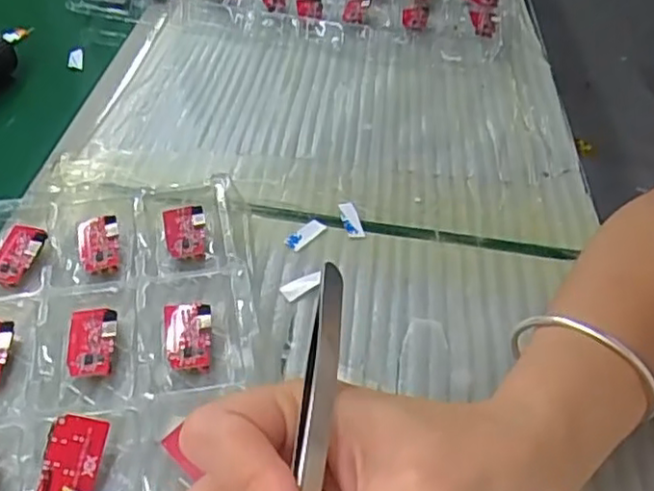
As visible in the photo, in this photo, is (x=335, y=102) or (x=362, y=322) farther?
(x=335, y=102)

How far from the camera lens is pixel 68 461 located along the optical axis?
0.260 meters

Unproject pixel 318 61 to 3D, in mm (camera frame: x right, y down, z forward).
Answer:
(-7, -144, 511)

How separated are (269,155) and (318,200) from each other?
5.1 centimetres

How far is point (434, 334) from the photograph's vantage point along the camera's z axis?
0.328 metres

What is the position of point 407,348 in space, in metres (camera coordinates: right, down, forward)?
(0.038, 0.048, 0.321)

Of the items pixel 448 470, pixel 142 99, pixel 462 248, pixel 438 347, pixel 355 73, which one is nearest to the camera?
pixel 448 470

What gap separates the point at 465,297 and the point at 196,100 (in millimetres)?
241

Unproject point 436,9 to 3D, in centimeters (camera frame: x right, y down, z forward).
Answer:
(9.5, -20.5, 57.1)

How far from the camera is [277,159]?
1.380 feet

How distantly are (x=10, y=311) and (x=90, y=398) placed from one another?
0.205 feet

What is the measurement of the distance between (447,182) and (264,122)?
0.129m

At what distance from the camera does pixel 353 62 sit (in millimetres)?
518

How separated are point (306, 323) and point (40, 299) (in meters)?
0.127

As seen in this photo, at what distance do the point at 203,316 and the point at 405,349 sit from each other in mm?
97

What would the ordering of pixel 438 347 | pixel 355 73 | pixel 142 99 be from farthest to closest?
pixel 355 73 → pixel 142 99 → pixel 438 347

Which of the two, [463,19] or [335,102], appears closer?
[335,102]

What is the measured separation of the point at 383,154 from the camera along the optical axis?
1.414ft

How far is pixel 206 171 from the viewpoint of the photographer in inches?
15.98

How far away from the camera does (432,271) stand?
0.368 m

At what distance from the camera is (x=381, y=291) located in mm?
353

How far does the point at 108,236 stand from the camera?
344 millimetres

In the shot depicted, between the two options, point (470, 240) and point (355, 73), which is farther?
point (355, 73)
